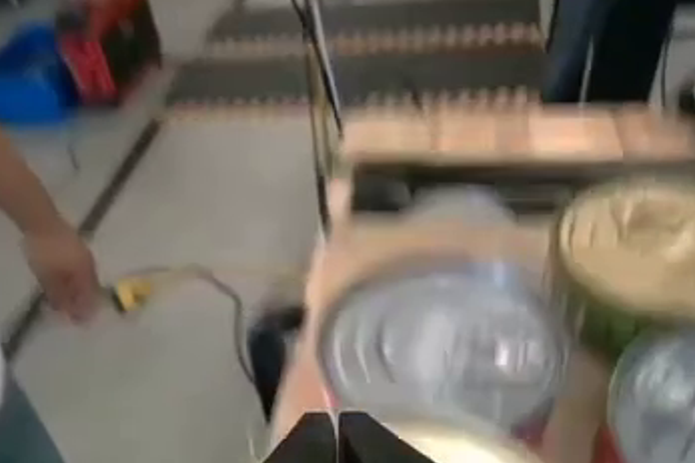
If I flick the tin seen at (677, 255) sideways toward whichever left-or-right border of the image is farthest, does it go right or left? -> Left
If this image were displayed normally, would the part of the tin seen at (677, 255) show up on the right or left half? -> Right
